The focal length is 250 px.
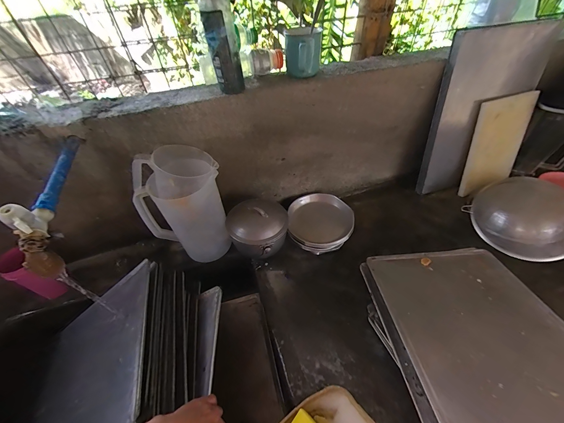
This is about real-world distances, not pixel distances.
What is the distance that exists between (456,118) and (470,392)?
65.8 cm

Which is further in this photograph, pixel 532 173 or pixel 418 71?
pixel 532 173

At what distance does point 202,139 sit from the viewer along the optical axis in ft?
1.909

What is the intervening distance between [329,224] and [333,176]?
168 millimetres

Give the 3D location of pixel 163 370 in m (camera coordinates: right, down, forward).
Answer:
(-0.220, 0.296, 0.457)

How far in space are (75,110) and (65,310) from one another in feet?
1.612

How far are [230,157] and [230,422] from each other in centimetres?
63.9

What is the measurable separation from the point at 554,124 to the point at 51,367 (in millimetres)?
1467

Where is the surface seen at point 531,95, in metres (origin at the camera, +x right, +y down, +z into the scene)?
(0.706, -0.330, 0.698)

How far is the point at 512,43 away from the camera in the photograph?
62.9 centimetres

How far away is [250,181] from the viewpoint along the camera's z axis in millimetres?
711

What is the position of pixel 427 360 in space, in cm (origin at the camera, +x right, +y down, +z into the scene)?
(26.7, 27.4, 45.2)

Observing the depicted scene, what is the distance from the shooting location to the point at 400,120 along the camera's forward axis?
0.717 metres

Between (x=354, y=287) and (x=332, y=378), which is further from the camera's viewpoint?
(x=354, y=287)

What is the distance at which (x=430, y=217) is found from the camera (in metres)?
0.774

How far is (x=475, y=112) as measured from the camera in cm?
70.1

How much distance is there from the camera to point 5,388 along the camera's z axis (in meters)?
0.529

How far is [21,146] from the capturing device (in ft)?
1.535

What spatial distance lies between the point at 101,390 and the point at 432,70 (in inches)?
40.43

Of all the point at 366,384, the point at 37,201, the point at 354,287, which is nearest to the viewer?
the point at 37,201

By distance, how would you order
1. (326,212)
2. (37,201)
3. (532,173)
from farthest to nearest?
(532,173) → (326,212) → (37,201)

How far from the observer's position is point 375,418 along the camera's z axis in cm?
46.3

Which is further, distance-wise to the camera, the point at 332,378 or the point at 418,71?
the point at 418,71
